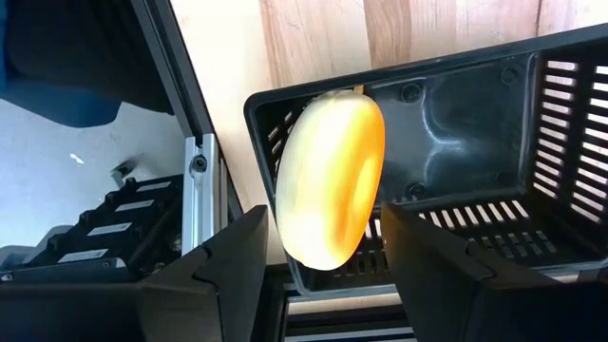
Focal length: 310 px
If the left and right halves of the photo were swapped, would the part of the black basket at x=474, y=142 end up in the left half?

yes

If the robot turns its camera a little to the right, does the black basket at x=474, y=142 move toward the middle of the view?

yes

